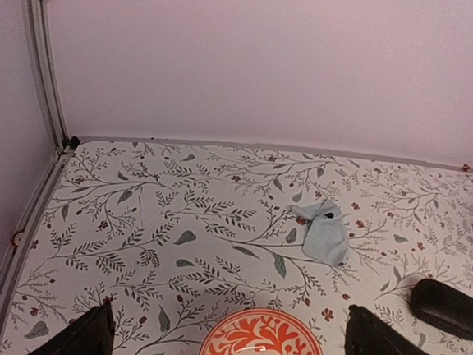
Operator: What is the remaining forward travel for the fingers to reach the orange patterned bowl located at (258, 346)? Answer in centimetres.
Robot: 9.8 cm more.
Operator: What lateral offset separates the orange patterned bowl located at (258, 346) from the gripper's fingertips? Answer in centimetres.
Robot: 3.1 cm right to line up with the orange patterned bowl located at (258, 346).
